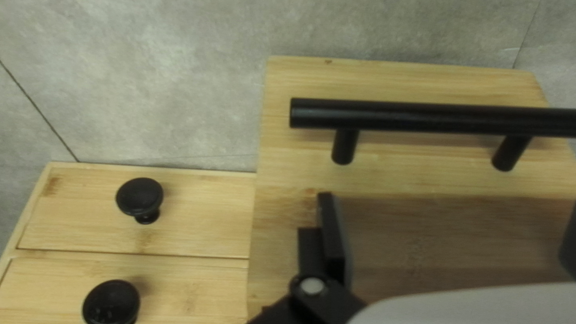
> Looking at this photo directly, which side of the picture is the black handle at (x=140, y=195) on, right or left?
left
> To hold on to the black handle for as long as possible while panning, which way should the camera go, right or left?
left
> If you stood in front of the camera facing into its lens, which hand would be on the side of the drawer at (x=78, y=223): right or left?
right
